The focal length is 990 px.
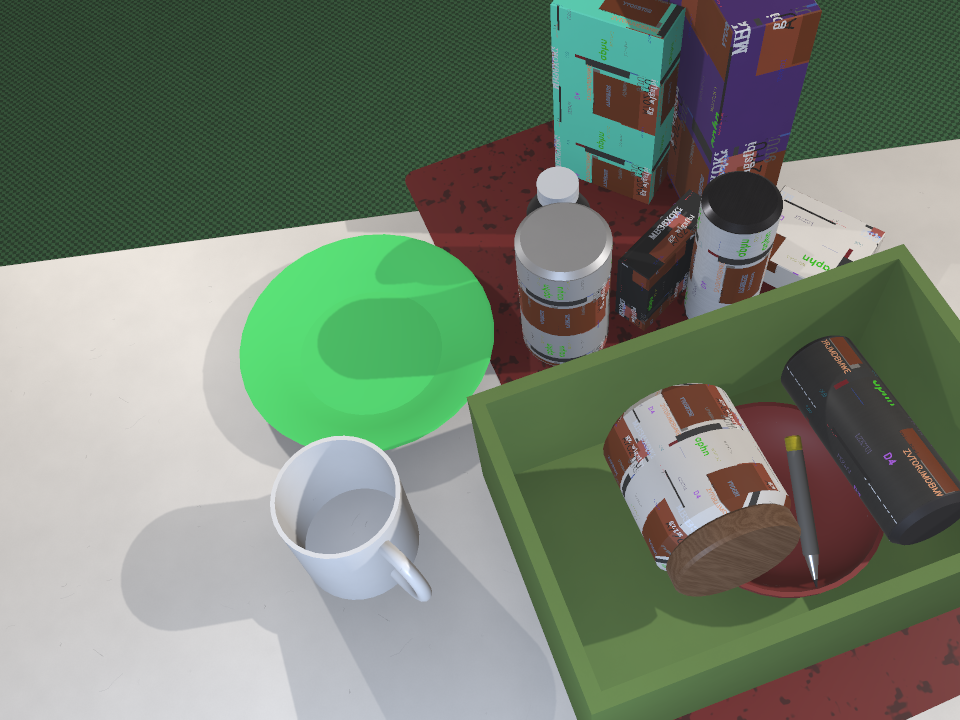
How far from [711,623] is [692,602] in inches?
0.70

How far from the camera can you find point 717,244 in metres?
0.660

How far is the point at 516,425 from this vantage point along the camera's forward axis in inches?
25.33

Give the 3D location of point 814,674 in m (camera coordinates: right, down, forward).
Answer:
(0.211, 0.199, 0.624)

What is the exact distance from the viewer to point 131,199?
2129mm

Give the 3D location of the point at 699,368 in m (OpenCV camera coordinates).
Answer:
(0.148, 0.006, 0.666)

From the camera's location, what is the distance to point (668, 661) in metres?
0.632

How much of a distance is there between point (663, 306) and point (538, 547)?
0.274 m

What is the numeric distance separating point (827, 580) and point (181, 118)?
6.457 feet

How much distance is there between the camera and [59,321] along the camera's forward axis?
2.675 ft

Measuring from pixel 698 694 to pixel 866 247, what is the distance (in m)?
0.370

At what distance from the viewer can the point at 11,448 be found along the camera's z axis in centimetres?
75.8

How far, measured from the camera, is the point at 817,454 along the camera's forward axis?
2.233 ft

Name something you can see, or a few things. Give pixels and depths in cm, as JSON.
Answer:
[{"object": "mug", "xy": [344, 515], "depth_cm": 70.2}, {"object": "jar", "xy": [700, 489], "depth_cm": 55.5}]

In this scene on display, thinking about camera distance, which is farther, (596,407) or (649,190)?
(649,190)

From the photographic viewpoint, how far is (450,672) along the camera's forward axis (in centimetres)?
64.4

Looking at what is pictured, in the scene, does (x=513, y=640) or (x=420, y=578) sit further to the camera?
(x=513, y=640)
